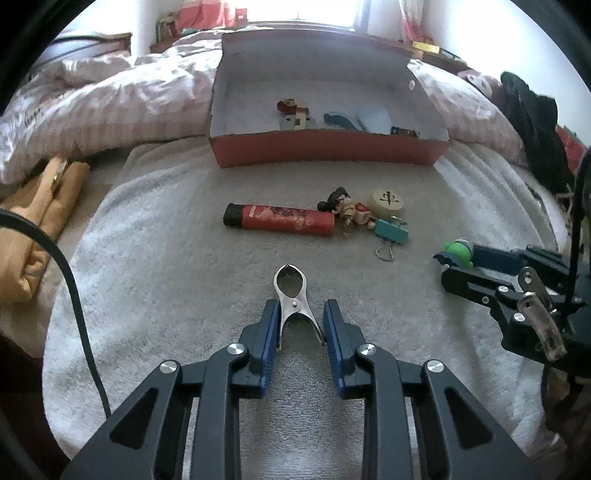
**Question:** Find the true width of the red lighter. (Unit: mm) Format: JSON
**Answer:** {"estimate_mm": 19}

**Question:** How long is the red lighter please in mm? Format: JSON
**Answer:** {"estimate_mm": 81}

**Question:** In three-dimensional space, how far apart are the red lighter at (x=281, y=220) and the box at (x=329, y=153) in mm? Format: JSON
**Answer:** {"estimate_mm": 110}

**Question:** For the log: distance between the metal clip at (x=292, y=292) and the towel at (x=166, y=259) in mm? Format: JSON
**Answer:** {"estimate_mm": 96}

**Question:** Work out which of the red lighter and the box is closer to the camera. Format: JSON
**Answer:** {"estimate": "red lighter"}

**Question:** Tell me the distance between the camera and the towel. (Unit: mm) Format: JSON
**Answer:** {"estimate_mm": 147}

